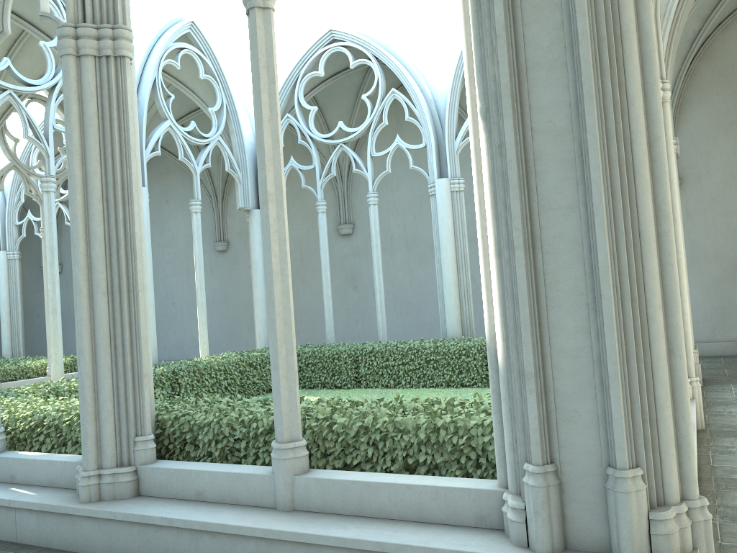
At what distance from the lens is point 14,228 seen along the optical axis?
62.1 ft

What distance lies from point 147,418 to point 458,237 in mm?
8570

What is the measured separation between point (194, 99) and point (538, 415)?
42.6 ft

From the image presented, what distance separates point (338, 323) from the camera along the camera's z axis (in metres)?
18.7

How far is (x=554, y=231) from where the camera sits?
334 cm

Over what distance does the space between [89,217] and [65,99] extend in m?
0.95

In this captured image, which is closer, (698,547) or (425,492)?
(698,547)

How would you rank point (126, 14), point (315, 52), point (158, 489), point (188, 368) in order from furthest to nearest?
point (315, 52), point (188, 368), point (126, 14), point (158, 489)

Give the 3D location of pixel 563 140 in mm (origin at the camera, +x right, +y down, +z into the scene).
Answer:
(1015, -707, 3328)

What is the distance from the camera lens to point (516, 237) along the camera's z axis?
336 centimetres

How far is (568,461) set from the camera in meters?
3.31

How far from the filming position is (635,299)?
3201 millimetres

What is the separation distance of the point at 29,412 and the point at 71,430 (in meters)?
0.50

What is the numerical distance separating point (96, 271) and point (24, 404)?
266 cm

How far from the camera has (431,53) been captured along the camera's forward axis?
1411 centimetres

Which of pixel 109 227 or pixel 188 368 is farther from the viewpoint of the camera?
pixel 188 368

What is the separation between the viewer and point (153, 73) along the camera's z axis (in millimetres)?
12025

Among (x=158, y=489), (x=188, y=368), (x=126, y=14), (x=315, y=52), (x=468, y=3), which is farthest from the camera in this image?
(x=315, y=52)

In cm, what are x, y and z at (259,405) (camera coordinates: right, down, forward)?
(-97, 115, 569)

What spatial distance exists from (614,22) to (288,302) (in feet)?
8.53

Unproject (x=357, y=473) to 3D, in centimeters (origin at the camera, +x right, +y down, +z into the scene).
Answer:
(-7, 130, 423)

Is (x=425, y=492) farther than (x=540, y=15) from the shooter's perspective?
Yes

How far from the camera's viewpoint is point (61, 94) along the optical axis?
33.6 ft
